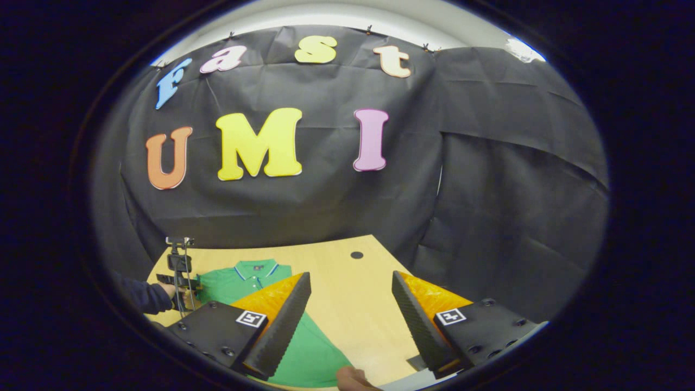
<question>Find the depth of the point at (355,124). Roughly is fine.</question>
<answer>around 27 in</answer>
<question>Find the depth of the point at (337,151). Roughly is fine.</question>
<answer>around 27 in</answer>
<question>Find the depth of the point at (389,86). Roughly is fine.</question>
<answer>around 26 in</answer>
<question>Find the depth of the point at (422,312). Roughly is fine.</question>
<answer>around 3 in</answer>
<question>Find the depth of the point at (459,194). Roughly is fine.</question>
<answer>around 30 in</answer>
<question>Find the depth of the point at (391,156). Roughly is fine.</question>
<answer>around 30 in</answer>
